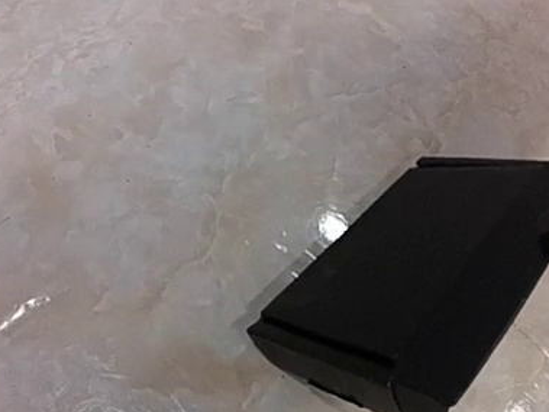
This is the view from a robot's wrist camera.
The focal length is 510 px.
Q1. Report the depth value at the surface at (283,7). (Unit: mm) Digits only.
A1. 341

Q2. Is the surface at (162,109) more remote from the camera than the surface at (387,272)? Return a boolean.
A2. true

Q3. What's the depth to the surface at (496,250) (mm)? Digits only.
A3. 167

